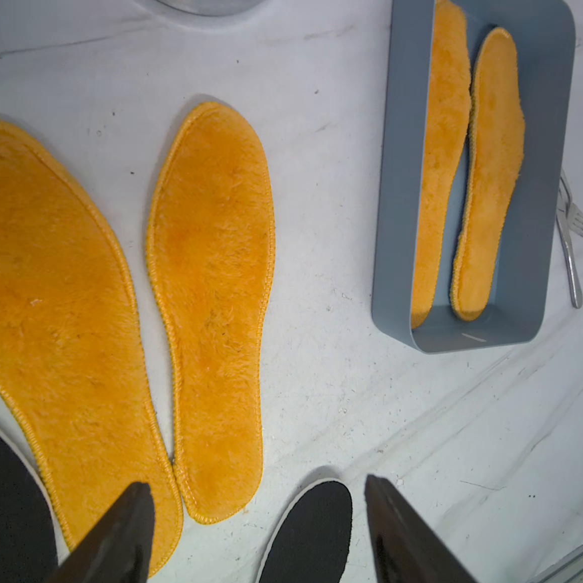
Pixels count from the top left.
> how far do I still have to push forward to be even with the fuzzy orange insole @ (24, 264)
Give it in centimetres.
About 8.6 centimetres.
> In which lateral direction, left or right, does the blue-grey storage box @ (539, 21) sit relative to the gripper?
Right.
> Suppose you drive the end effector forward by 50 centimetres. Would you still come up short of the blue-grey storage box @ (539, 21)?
No.
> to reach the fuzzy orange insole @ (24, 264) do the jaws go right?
No.
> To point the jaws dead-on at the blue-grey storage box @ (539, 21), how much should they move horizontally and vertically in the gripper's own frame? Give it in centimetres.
Right: 25.0 centimetres / up: 15.8 centimetres.
